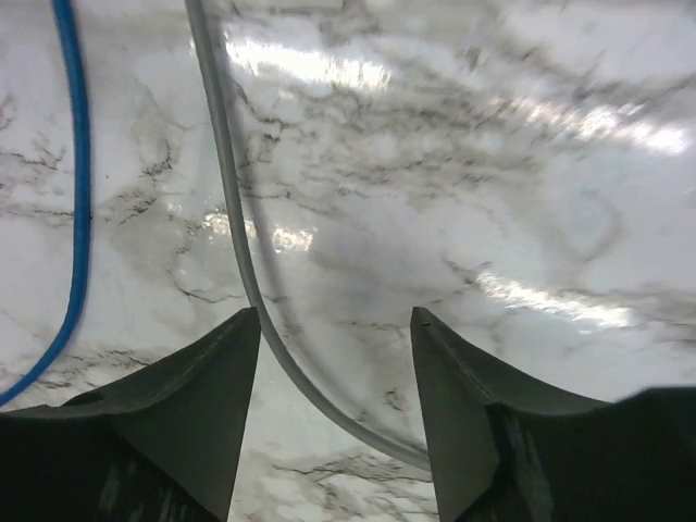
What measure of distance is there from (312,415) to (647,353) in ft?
0.506

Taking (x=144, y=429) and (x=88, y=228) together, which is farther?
(x=88, y=228)

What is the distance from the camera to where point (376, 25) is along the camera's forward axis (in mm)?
158

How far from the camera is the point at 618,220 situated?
0.165m

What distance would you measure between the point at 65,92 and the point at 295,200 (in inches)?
4.40

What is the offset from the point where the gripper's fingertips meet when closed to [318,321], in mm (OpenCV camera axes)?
(-9, 7, 49)

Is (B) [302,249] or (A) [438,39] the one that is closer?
(A) [438,39]

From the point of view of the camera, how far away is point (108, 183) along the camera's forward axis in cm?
19.4

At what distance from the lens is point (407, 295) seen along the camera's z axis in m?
0.188

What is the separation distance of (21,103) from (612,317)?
27.4 centimetres

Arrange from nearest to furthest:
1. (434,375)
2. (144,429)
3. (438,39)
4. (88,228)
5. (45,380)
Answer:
(144,429) → (434,375) → (438,39) → (88,228) → (45,380)

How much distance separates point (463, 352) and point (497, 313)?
0.089 m

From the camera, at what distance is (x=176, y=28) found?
170mm

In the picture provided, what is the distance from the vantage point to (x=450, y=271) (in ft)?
0.595

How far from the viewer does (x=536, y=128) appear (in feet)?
0.525

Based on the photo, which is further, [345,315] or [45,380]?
[45,380]

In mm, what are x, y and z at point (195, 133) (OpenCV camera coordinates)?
(-66, -55, 181)

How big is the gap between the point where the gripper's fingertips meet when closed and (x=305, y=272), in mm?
48

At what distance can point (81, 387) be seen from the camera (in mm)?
234

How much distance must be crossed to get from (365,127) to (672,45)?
0.360 ft

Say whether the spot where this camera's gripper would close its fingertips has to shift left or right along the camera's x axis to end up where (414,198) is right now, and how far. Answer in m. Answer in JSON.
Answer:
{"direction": "right", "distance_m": 0.032}

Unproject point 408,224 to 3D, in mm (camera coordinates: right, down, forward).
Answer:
(24, -16, 178)

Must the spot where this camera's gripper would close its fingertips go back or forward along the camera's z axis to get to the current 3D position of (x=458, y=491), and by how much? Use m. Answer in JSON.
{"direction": "back", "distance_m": 0.061}

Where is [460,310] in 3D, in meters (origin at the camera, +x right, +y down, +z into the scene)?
(0.048, 0.021, 0.186)

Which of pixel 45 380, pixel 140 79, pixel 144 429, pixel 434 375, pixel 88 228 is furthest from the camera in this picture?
pixel 45 380

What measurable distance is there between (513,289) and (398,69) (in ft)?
0.330

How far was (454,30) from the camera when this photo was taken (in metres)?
0.155
